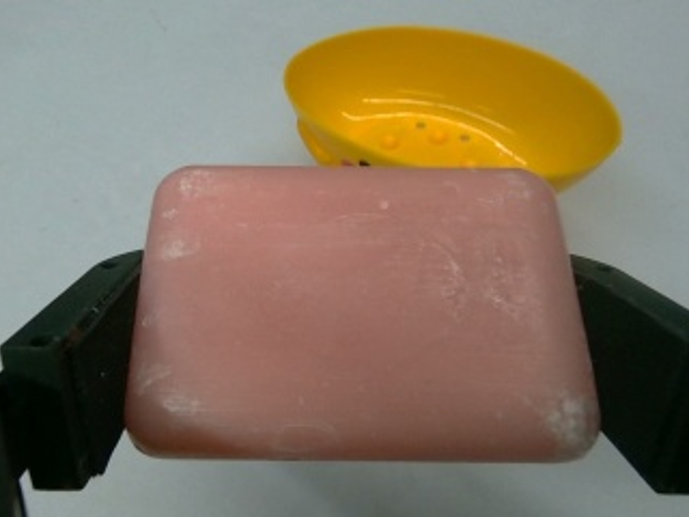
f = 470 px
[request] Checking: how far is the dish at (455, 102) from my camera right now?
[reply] 20.8 cm.
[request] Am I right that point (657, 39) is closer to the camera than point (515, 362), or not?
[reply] No.
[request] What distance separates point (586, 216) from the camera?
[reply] 21.0 cm.
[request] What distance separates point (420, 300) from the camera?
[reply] 7.6 cm.
